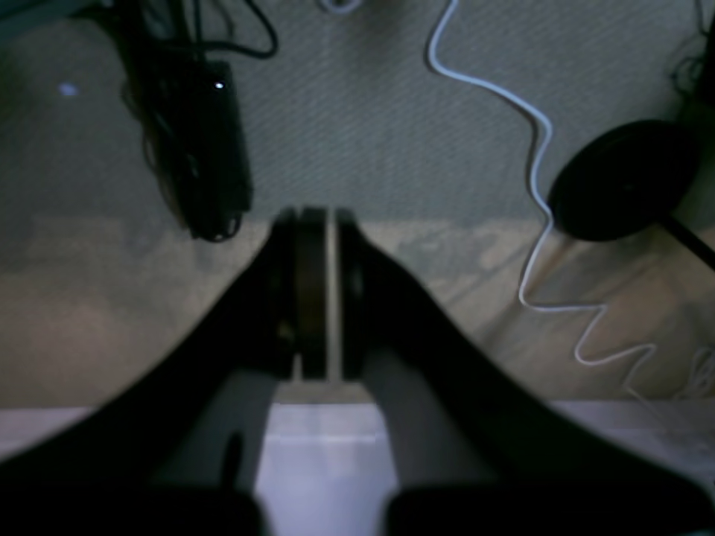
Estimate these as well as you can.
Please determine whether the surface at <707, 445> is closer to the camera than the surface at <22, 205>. no
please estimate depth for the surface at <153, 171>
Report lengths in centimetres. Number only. 60.0
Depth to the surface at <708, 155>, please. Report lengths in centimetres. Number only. 71.0
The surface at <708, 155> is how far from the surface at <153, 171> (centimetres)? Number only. 89.6
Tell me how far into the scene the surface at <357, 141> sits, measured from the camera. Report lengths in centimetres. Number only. 61.2
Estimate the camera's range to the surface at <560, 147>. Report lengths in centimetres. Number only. 66.3
